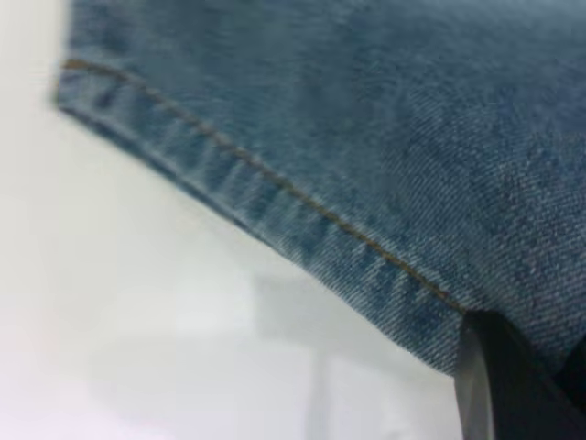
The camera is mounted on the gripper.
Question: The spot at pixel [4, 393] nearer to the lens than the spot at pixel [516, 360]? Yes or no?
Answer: no

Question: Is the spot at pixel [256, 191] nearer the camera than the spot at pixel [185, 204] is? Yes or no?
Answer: yes

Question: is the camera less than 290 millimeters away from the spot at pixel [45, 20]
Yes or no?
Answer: yes

